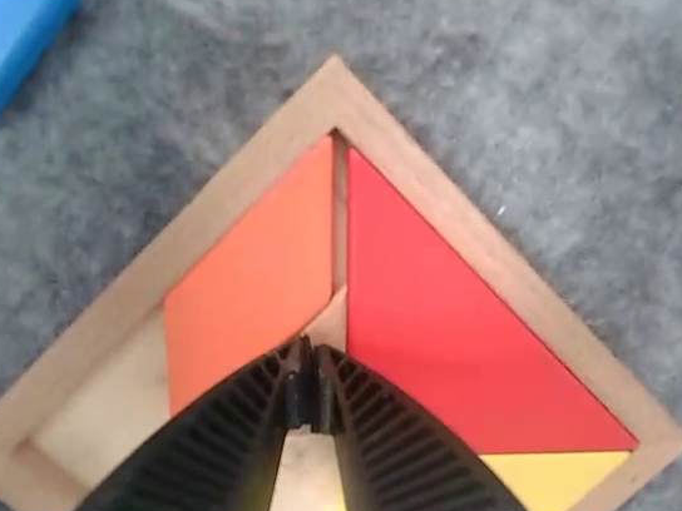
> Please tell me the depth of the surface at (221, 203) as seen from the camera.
11.7 centimetres.
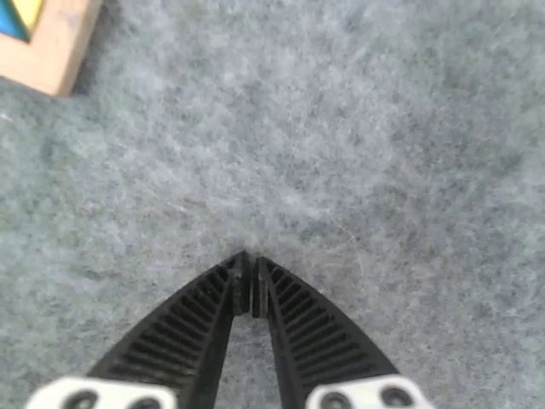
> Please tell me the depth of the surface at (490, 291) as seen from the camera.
13.5 centimetres.
